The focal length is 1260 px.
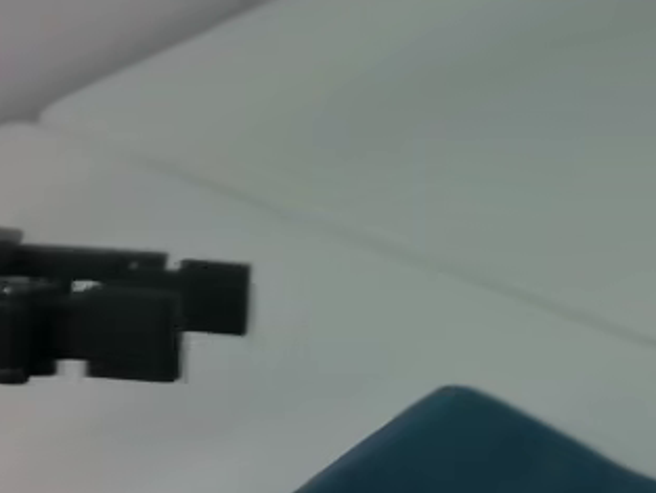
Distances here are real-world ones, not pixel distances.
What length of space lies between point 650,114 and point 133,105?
36.0cm

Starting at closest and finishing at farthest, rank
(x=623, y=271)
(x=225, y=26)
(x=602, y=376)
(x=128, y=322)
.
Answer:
(x=128, y=322)
(x=602, y=376)
(x=623, y=271)
(x=225, y=26)

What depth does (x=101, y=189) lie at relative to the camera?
76.8 centimetres

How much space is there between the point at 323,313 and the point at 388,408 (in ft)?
0.286

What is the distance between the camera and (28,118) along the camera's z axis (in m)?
0.928

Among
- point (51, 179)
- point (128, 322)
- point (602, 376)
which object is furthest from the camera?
point (51, 179)

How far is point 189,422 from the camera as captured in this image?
0.537 m

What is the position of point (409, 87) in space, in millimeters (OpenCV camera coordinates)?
(52, -102, 809)

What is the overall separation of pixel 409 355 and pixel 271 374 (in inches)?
2.39

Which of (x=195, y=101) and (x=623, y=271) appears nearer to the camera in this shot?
(x=623, y=271)

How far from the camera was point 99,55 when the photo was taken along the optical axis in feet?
3.142

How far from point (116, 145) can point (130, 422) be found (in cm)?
31.3

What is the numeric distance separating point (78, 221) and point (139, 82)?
207 mm

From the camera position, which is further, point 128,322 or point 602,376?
point 602,376

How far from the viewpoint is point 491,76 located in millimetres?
795

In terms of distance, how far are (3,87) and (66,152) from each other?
114 millimetres

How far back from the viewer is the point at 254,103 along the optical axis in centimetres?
83.9

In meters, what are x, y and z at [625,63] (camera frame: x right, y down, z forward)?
(0.182, -0.112, 0.767)

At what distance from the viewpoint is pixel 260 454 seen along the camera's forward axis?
0.507m

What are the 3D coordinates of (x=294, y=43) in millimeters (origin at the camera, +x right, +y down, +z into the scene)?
(-24, -147, 926)

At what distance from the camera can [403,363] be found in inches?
21.25

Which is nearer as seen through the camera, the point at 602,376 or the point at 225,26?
the point at 602,376

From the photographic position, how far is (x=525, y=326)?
0.544 m
